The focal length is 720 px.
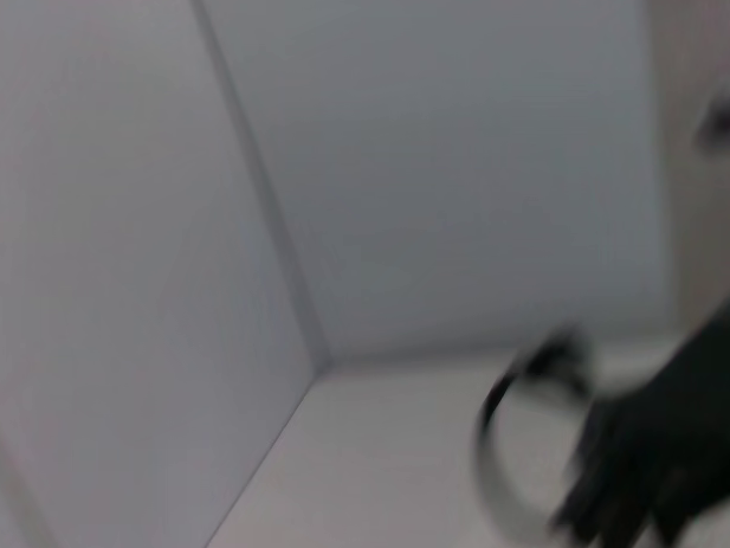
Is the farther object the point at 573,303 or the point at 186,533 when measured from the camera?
the point at 573,303

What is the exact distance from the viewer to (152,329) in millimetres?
570

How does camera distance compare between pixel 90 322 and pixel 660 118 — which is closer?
pixel 90 322

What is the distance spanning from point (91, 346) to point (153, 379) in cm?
6.5

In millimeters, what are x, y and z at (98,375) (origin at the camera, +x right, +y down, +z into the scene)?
(-191, 73, 518)

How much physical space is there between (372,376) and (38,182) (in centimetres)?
38.7

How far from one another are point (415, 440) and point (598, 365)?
7.12 inches

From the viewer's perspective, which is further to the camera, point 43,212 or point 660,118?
point 660,118

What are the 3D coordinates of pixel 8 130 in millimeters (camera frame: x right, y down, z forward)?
(-236, -95, 480)

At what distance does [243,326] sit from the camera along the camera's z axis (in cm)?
67.7

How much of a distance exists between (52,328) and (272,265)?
275 mm

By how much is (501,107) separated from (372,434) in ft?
1.086

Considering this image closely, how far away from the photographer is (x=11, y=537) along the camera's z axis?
44.1 cm

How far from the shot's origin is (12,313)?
0.463 metres

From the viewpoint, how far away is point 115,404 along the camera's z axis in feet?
1.731

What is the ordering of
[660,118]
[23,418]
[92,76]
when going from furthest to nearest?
1. [660,118]
2. [92,76]
3. [23,418]

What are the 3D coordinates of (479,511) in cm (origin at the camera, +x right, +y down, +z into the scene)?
(8.8, 18.2, 55.4)

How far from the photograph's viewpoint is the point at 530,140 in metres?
0.691

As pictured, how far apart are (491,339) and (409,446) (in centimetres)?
17.8

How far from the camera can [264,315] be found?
2.327 feet

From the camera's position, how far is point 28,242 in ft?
1.580

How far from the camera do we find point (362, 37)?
689mm

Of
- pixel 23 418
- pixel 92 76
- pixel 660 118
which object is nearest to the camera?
pixel 23 418
